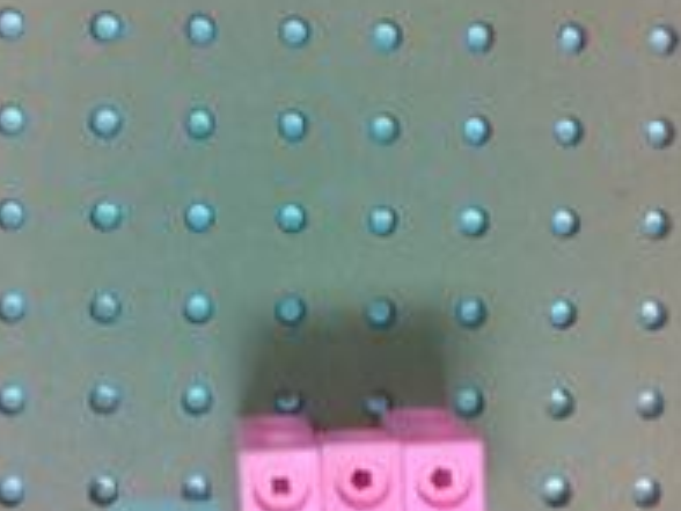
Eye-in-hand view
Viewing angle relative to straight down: 8 deg
